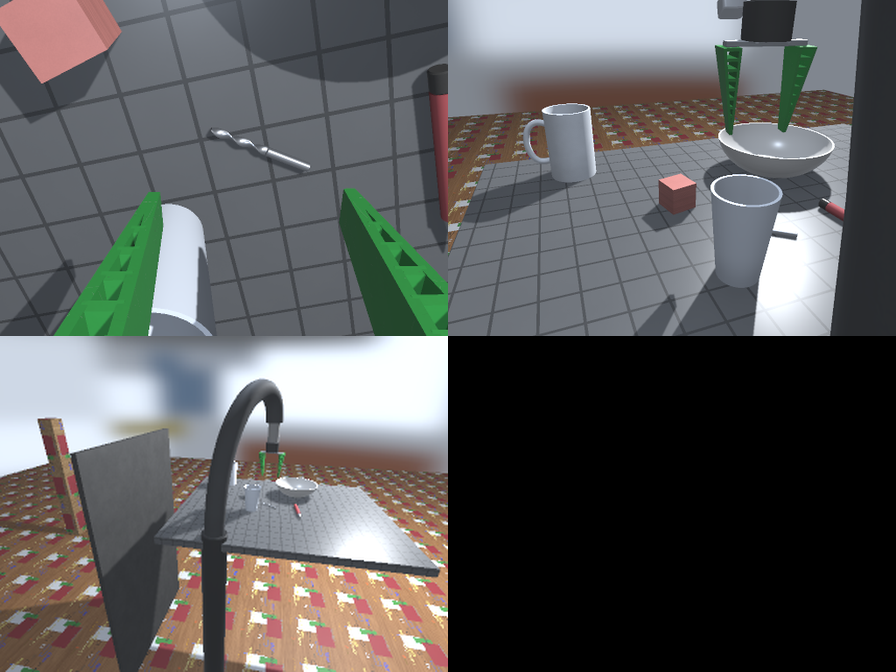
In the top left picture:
- Say the depth of the cup @ (186, 298). (Unit: inches)
- 8.9 in.
- I need to know: is the cube @ (58, 24) over 4 in from the camera?
- Yes.
- What distance is the marker @ (446, 147) from the camera at? (Unit: inches)
- 10.7 in.
- Tell me the distance from the camera to pixel (178, 159). (Unit: inches)
- 11.4 in.
